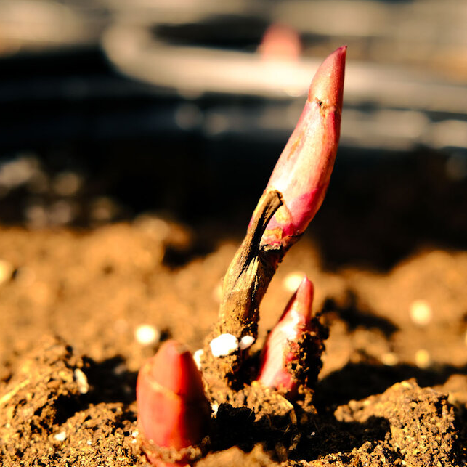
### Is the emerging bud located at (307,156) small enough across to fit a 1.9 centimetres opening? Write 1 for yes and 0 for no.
1

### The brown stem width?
0.7 centimetres.

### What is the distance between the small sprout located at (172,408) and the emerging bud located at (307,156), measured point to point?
4.4 centimetres.

